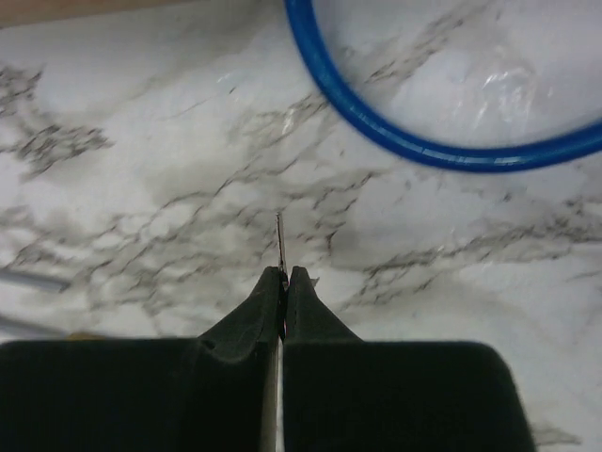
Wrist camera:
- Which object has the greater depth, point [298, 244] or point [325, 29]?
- point [298, 244]
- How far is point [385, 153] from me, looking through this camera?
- 0.182 metres
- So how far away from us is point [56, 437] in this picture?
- 0.029 metres
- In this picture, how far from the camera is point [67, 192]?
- 0.228 metres
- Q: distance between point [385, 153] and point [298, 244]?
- 0.066 metres
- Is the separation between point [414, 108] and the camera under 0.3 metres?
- yes
